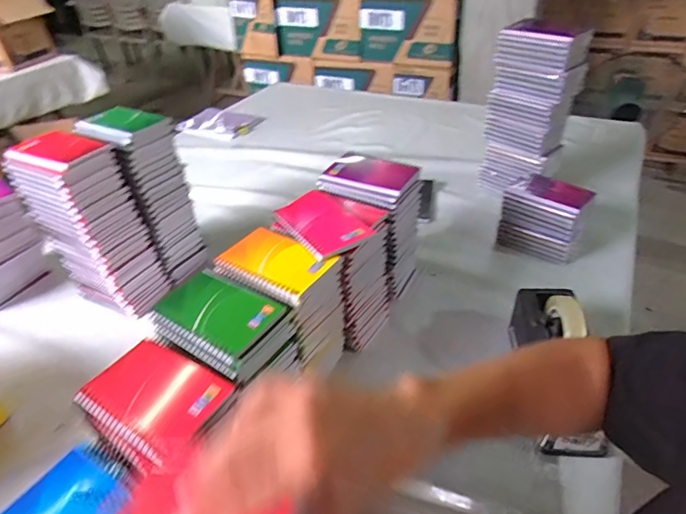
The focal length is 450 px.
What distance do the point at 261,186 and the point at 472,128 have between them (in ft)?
1.91

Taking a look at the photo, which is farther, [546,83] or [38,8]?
[38,8]

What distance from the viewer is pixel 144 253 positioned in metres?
0.73

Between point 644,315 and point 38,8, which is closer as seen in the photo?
point 644,315

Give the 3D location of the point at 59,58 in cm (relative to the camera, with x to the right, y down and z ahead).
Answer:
(-127.0, -88.7, 200.9)

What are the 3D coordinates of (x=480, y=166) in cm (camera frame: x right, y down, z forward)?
(29.6, -19.5, 96.7)

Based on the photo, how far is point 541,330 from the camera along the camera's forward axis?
1.833 feet

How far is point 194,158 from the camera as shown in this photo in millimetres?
1156

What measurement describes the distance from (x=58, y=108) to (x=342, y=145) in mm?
1654

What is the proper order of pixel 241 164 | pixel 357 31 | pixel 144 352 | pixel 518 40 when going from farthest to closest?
pixel 357 31
pixel 241 164
pixel 518 40
pixel 144 352

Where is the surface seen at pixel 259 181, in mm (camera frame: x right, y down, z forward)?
(-209, -188, 1123)

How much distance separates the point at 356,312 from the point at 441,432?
1.076ft

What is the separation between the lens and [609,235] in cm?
78.7

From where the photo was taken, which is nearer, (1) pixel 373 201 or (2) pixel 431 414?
(2) pixel 431 414

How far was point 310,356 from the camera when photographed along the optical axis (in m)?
0.53

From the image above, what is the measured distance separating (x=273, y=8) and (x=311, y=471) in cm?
206.8

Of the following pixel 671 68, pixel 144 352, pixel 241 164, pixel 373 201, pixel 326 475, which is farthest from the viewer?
pixel 671 68

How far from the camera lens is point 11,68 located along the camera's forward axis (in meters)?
1.87

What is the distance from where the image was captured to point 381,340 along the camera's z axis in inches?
26.47

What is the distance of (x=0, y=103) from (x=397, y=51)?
5.495 ft

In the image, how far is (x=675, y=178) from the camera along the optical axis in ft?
7.73

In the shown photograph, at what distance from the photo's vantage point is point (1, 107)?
6.230ft

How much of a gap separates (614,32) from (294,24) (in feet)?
5.05
